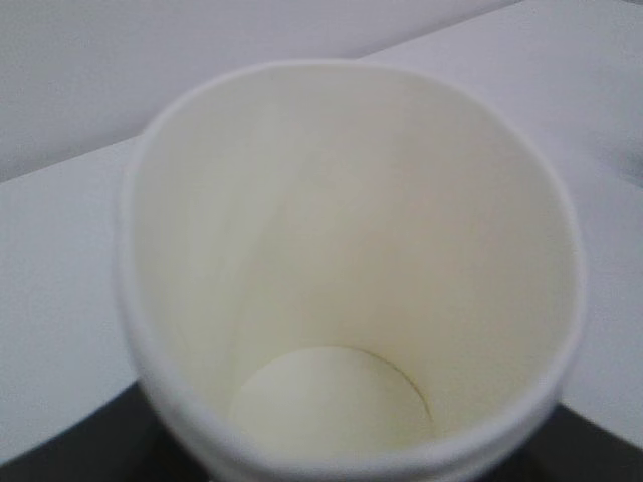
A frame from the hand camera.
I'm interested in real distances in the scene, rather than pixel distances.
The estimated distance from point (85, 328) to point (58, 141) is 202 mm.
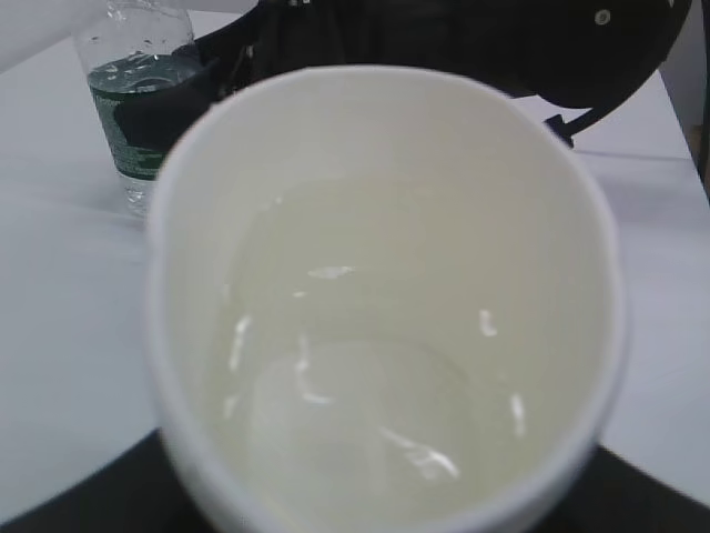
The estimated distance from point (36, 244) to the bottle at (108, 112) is 90 mm.
